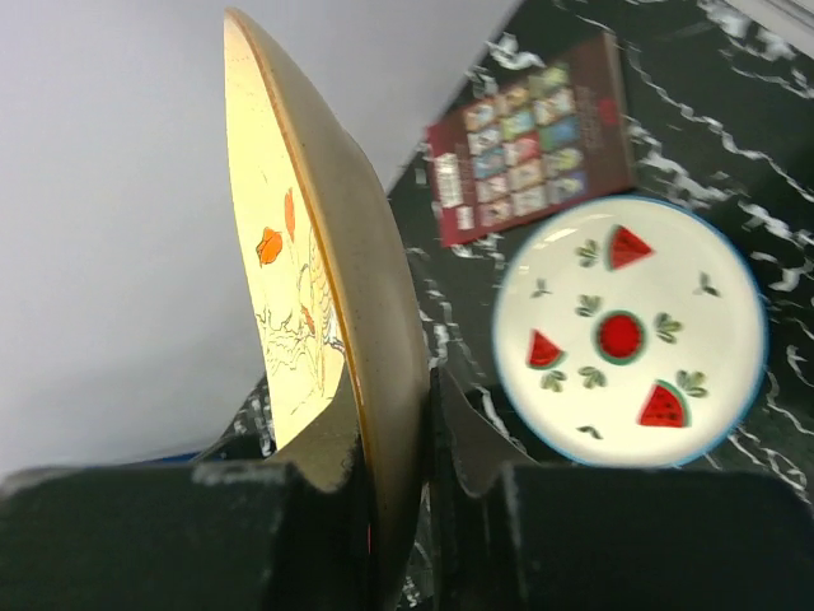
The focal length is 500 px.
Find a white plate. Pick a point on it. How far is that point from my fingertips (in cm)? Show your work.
Where the fingertips would meet: at (406, 376), depth ≈ 14.9 cm
White plate: at (637, 299), depth ≈ 37.0 cm
Ahead = object depth - fingertip depth = 37.0 - 14.9 = 22.1 cm
Right of the fingertips ≈ 17.0 cm
Down from the fingertips ≈ -2.8 cm
Distance = √(ahead² + right² + down²) = √(22.1² + 17.0² + (-2.8)²) = 28.0 cm
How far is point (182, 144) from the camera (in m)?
0.43
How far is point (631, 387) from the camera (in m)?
0.37
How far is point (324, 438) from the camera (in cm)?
9.0
